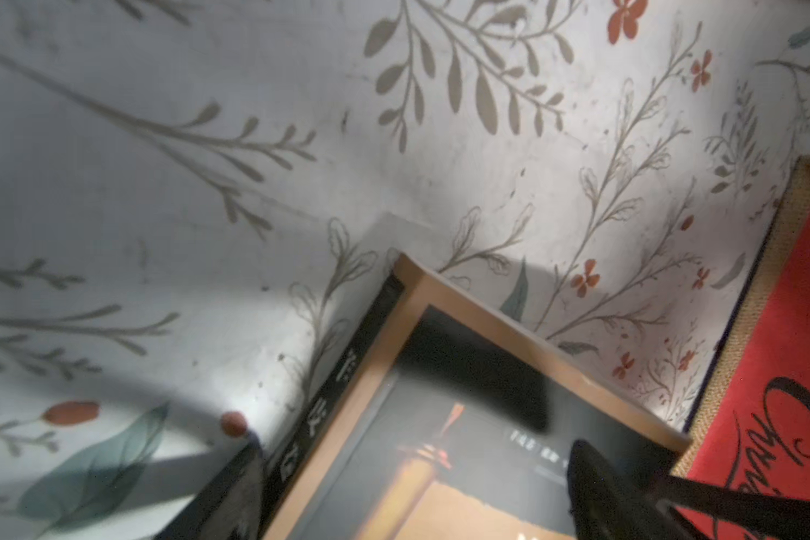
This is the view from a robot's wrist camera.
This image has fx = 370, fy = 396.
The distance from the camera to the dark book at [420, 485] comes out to 8.9 centimeters.
